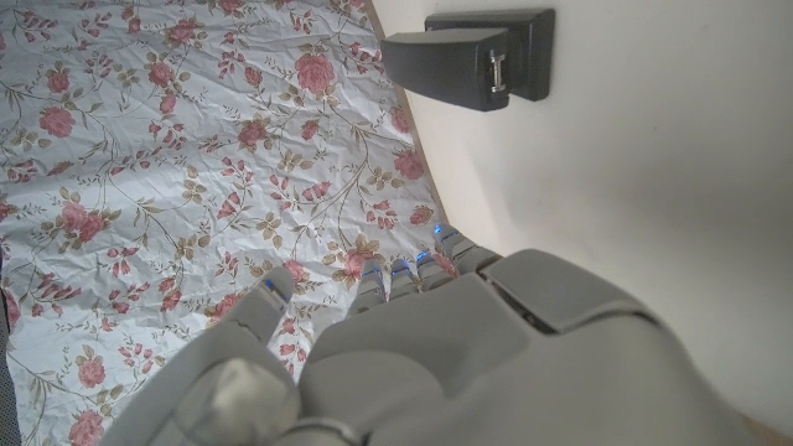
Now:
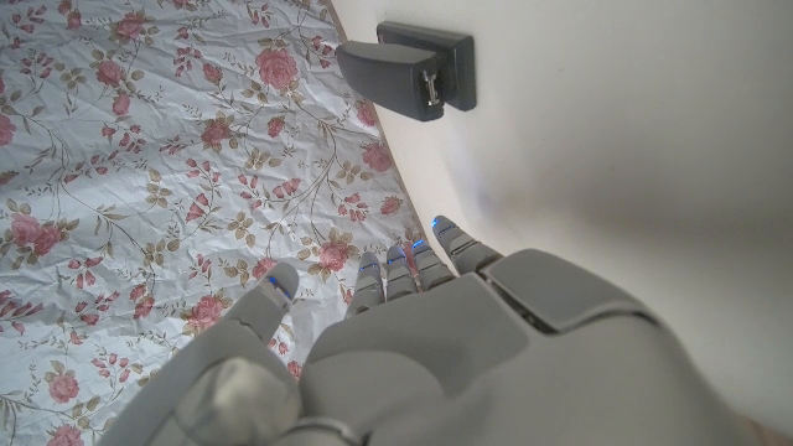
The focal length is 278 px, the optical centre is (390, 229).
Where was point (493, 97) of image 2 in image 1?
[575, 82]
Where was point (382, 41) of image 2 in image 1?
[433, 31]
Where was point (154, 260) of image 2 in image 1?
[184, 255]
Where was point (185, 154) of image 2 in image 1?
[221, 152]
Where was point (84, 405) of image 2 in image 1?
[108, 393]
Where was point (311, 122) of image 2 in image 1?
[345, 126]
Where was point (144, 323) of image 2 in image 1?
[170, 317]
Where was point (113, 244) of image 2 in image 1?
[148, 236]
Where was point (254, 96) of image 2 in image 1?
[291, 99]
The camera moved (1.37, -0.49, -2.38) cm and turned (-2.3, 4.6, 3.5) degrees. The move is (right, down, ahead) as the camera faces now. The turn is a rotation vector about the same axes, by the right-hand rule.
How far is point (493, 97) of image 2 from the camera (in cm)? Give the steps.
In image 1: (575, 82)
Lens distortion: small, but non-square pixels can throw off triangulation
Depth by eye: about 15.9 cm
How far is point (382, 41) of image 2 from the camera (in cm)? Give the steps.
In image 1: (433, 31)
Lens distortion: small, but non-square pixels can throw off triangulation
Depth by eye: about 26.2 cm
